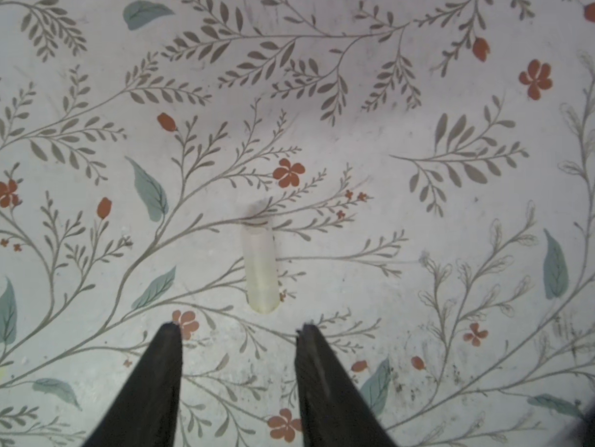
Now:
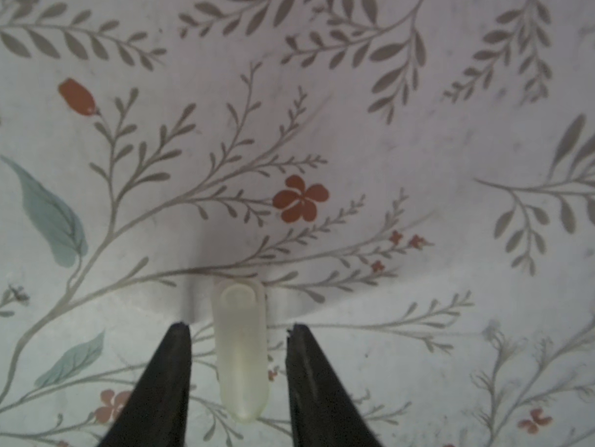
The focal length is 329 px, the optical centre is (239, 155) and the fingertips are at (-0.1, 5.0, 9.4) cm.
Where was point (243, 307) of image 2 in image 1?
[259, 241]
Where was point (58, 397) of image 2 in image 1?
[144, 317]
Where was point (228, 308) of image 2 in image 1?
[252, 243]
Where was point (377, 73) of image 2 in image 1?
[323, 99]
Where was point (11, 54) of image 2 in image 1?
[135, 102]
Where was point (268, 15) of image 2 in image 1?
[262, 74]
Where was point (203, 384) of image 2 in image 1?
[238, 304]
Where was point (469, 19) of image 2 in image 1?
[367, 68]
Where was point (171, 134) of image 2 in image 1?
[215, 139]
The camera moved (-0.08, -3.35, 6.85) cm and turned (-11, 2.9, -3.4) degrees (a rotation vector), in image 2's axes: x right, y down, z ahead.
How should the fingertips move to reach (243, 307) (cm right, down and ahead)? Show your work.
Match in image 1: (259, 241)
Lens distortion: small
Corrected for the turn = (259, 241) rotated by (11, -2.9, 3.4) degrees = (239, 176)
Parallax in y = 176 - 307 = -131 px
Pixels from centre = 176 - 155 = 21 px
Depth = (focal length × move down - pixels from centre × move ahead) / parallax = (329 × (-3.35) - 21 × 6.85) / (-131) = (-1102.15 - 143.85) / (-131) = -1246 / (-131) = 9.5 cm
Right of the camera ≈ 0.1 cm
Down from the camera ≈ 4.1 cm
From the fingertips = (right, down, depth) - fingertips = (0.1, 4.1, 9.5) - (-0.1, 5.0, 9.4) = (0.2, -0.9, 0.1) cm
Between the fingers? yes
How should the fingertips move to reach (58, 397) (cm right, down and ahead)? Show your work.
Match in image 1: (144, 317)
Lens distortion: small
Corrected for the turn = (144, 317) rotated by (11, -2.9, 3.4) degrees = (126, 240)
Parallax in y = 240 - 397 = -157 px
Pixels from centre = 240 - 155 = 85 px
Depth = (focal length × move down - pixels from centre × move ahead) / parallax = (329 × (-3.35) - 85 × 6.85) / (-157) = (-1102.15 - 582.25) / (-157) = -1684.4 / (-157) = 10.7 cm
Right of the camera ≈ -5.9 cm
Down from the camera ≈ 7.4 cm
From the fingertips = (right, down, depth) - fingertips = (-5.9, 7.4, 10.7) - (-0.1, 5.0, 9.4) = (-5.8, 2.4, 1.3) cm
Between the fingers? no
